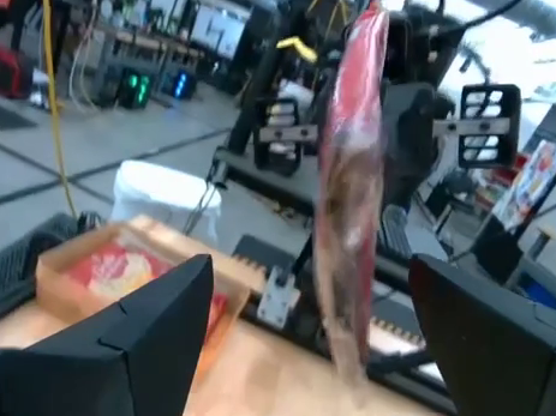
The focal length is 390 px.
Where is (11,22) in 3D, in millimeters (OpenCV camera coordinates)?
(-2501, -1746, 3607)

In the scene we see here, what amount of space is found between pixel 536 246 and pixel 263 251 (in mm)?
2411

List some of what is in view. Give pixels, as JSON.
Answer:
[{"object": "bag", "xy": [352, 194]}]

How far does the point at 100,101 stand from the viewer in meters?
4.373

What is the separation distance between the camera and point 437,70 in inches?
12.61

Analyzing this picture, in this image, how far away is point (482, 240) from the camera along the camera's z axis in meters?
4.533

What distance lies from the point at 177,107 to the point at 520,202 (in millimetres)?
4518

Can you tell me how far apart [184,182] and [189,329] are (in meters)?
1.634

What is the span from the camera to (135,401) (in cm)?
6.3

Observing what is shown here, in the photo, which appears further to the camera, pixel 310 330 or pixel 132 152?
pixel 132 152

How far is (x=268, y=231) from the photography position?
127.45 inches

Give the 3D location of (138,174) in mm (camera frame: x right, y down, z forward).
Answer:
(-561, -135, 1563)

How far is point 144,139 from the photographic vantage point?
4007 millimetres

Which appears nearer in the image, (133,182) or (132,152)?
(133,182)

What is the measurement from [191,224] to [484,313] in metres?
1.398

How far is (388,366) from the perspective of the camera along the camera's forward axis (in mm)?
637

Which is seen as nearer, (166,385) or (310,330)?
(166,385)

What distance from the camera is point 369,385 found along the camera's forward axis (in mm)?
635
